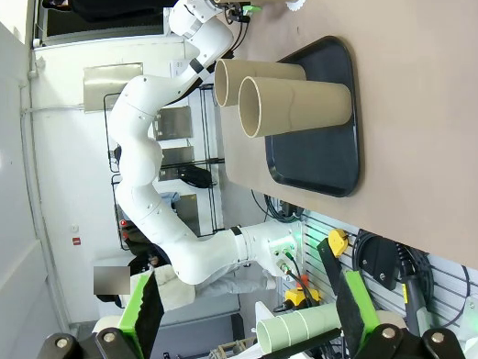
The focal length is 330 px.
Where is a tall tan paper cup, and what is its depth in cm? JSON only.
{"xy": [273, 106], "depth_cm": 42.4}
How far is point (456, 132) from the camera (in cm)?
31.1
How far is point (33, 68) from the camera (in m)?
3.638
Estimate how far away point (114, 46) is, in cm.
394.6
